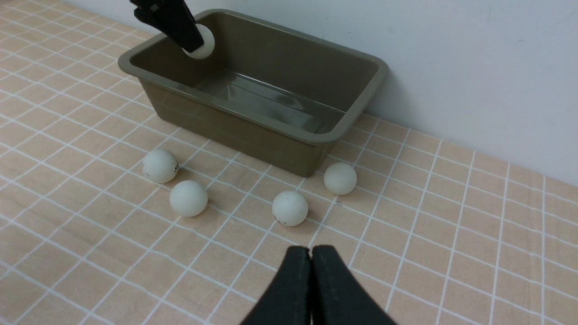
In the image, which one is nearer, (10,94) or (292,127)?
(292,127)

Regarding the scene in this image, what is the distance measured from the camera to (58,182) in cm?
47.6

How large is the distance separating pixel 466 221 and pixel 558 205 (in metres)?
0.137

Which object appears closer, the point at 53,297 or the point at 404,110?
the point at 53,297

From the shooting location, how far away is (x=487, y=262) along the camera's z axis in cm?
44.9

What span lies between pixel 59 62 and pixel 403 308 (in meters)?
0.634

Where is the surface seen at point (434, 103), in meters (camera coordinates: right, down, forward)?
(0.197, -0.096, 0.591)

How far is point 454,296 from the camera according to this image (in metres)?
0.412

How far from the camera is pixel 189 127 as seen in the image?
0.555m

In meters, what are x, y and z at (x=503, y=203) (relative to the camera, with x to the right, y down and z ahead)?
(0.260, 0.043, 0.520)

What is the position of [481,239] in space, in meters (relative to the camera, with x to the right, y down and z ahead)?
(0.211, 0.080, 0.473)

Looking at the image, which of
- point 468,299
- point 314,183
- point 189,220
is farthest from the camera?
point 314,183

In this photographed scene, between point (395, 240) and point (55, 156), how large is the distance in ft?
1.379

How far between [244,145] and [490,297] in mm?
326

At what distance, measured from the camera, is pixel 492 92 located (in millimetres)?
544

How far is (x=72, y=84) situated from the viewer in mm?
621

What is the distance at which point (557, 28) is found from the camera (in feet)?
1.531

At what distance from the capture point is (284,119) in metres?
0.602

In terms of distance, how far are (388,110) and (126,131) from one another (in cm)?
38.0

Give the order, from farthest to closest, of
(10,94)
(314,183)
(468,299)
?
1. (10,94)
2. (314,183)
3. (468,299)

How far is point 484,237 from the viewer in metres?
0.475

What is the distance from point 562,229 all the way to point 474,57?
23.7 centimetres

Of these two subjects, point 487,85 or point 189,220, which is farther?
point 487,85
